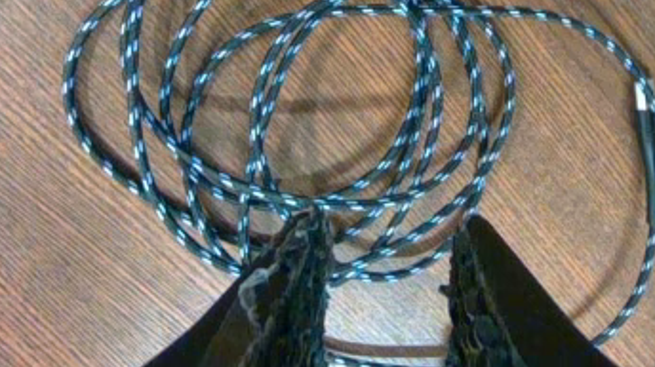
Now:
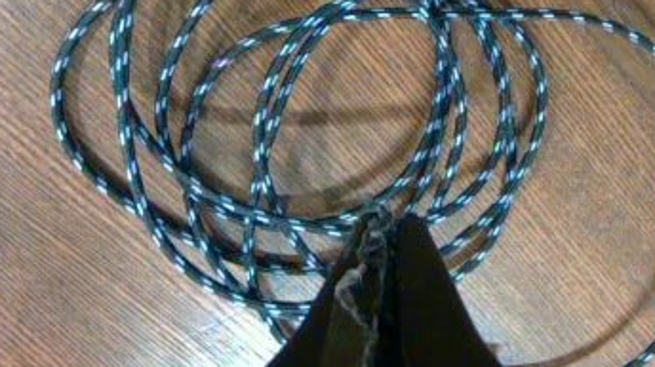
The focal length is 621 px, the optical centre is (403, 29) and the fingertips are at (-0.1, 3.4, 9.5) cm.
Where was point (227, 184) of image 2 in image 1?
[224, 167]
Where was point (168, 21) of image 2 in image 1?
[172, 16]
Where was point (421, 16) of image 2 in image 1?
[401, 11]
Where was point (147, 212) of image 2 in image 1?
[152, 189]
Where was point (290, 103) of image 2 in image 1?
[282, 92]
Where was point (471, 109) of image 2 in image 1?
[446, 98]
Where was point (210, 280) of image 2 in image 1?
[207, 257]
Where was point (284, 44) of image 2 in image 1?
[278, 35]
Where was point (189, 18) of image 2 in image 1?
[192, 11]
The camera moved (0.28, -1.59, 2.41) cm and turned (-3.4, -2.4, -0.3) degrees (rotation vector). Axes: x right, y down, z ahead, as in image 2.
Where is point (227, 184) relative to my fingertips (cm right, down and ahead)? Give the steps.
In image 1: (224, 167)
Lens distortion: small
Corrected for the turn = (224, 167) rotated by (3.4, 2.4, 0.3) degrees = (253, 127)
Parallax in y = 127 - 184 = -57 px
Pixels from centre = 127 - 29 = 98 px
Depth = (focal length · move down - pixels from centre · move ahead) / parallax = (621 · (-1.59) - 98 · 2.41) / (-57) = (-987.39 - 236.18) / (-57) = -1223.57 / (-57) = 21.5 cm
Right of the camera = (x - centre x) · depth / focal length = (227 - 403) · 21.5 / 621 = -6.1 cm
Down from the camera = (y - centre y) · depth / focal length = (184 - 29) · 21.5 / 621 = 5.4 cm
Offset = (right, down, depth) - fingertips = (-6.1, 5.4, 21.5) - (-0.1, 3.4, 9.5) = (-6.0, 2.0, 12.0) cm
If I closed now, would that point be between the fingertips? no
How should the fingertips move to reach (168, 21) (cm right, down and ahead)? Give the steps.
In image 1: (172, 16)
Lens distortion: small
Corrected for the turn = (172, 16) rotated by (3.4, 2.4, 0.3) degrees = (201, -22)
Parallax in y = -22 - 21 = -43 px
Pixels from centre = -22 - 29 = -51 px
Depth = (focal length · move down - pixels from centre · move ahead) / parallax = (621 · (-1.59) - (-51) · 2.41) / (-43) = (-987.39 - (-122.91)) / (-43) = -864.48 / (-43) = 20.1 cm
Right of the camera = (x - centre x) · depth / focal length = (168 - 403) · 20.1 / 621 = -7.6 cm
Down from the camera = (y - centre y) · depth / focal length = (21 - 29) · 20.1 / 621 = -0.3 cm
Offset = (right, down, depth) - fingertips = (-7.6, -0.3, 20.1) - (-0.1, 3.4, 9.5) = (-7.5, -3.7, 10.6) cm
If I closed now, would that point be between the fingertips? no
